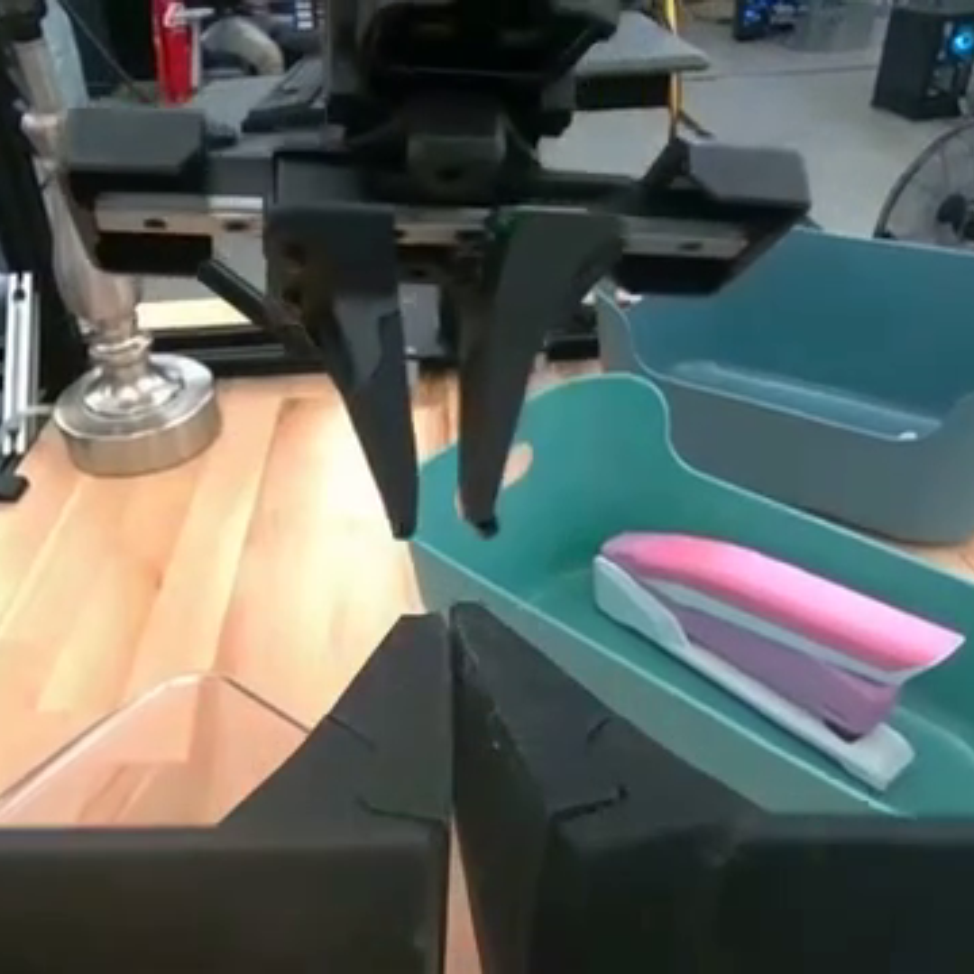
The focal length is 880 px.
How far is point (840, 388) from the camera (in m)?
0.647
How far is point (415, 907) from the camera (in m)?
0.035
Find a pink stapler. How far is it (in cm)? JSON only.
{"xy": [777, 623], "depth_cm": 39.2}
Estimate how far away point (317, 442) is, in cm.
67.4
